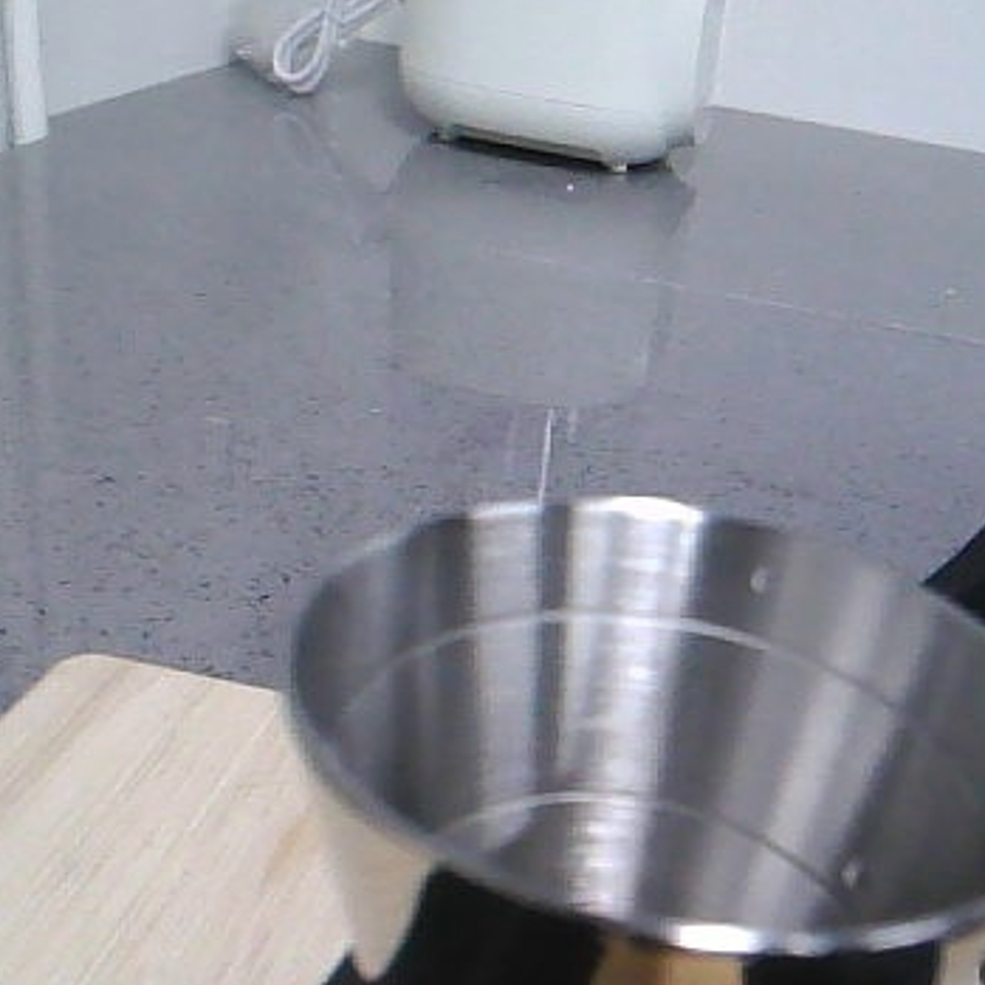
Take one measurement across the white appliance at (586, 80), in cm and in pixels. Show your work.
Real size ≈ 20.4 cm
Opposite edges: (405, 80), (709, 80)
Size in the image = 709 − 405 = 304 px
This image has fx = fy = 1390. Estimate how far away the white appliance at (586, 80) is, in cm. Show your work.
Depth = focal length × real size ÷ size in the image = 1390 × 20.4 ÷ 304 = 93.3 cm
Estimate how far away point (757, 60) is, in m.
1.195
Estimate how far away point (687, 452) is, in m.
0.541
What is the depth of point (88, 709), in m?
0.312
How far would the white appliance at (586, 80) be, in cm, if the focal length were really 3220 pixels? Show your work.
Depth = focal length × real size ÷ size in the image = 3220 × 20.4 ÷ 304 = 216.1 cm
